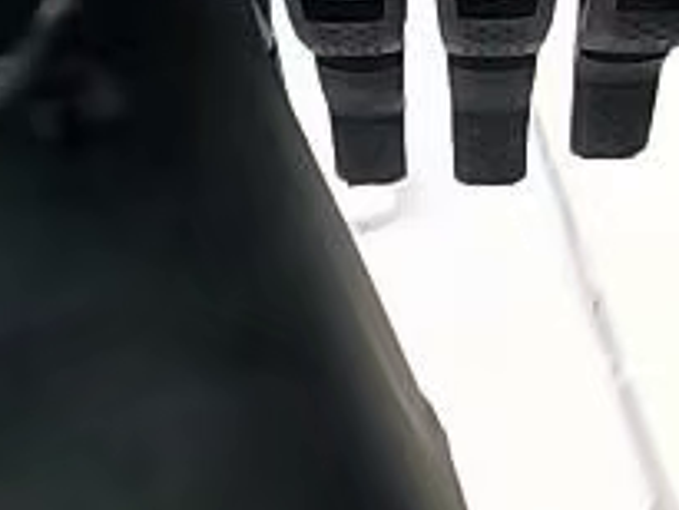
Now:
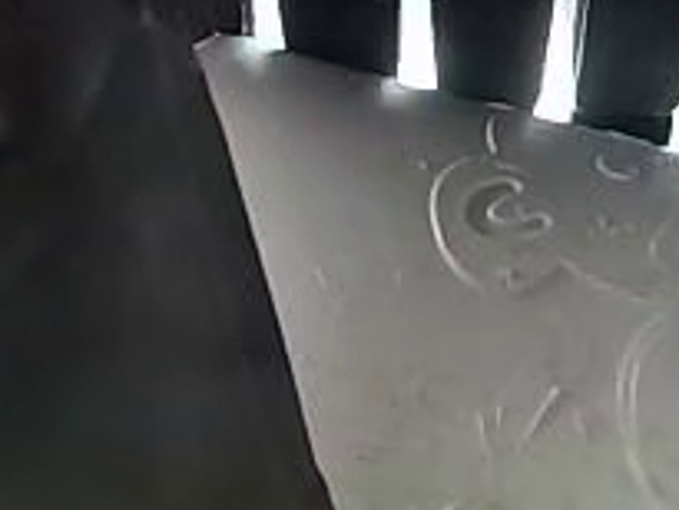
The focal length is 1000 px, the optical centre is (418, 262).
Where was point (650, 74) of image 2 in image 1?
on the gripper
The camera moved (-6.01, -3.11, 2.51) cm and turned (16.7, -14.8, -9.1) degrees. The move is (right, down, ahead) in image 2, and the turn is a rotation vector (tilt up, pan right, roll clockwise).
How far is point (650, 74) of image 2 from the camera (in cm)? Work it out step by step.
Match in image 1: it moves with the camera, so can't triangulate
Depth by eye ~ 12.2 cm
